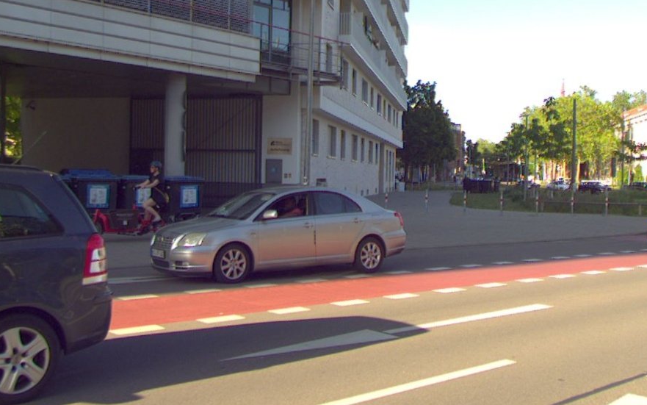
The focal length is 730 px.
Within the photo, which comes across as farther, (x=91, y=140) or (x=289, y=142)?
(x=91, y=140)

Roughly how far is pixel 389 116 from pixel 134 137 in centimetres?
2717

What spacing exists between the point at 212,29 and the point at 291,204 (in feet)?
36.8

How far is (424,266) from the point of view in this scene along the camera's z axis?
13.4 meters

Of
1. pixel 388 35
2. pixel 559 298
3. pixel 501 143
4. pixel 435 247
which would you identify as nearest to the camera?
pixel 559 298

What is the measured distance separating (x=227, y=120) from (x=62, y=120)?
7478mm

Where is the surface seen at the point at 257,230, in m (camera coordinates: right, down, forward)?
(-1.03, 0.41, 11.37)

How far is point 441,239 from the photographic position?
64.4ft

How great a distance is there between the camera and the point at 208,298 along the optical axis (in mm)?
9500

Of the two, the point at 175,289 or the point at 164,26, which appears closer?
the point at 175,289

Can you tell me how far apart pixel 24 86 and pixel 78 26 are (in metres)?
9.45

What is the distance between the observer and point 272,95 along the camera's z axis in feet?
90.1

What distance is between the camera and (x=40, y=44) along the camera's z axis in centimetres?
1792

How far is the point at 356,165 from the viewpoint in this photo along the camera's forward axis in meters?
41.1

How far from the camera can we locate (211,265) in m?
11.0

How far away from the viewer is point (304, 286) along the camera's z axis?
1065 centimetres

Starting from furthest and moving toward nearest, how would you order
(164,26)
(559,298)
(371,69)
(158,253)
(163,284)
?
1. (371,69)
2. (164,26)
3. (158,253)
4. (163,284)
5. (559,298)

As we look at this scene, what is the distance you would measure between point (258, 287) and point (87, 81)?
669 inches

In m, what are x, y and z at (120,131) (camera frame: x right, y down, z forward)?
(-8.23, -2.75, 29.29)

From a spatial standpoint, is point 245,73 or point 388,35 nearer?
point 245,73

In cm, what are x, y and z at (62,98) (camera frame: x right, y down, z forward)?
(-1090, -414, 3001)

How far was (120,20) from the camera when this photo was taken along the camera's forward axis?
64.0ft

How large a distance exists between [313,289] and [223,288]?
1280mm
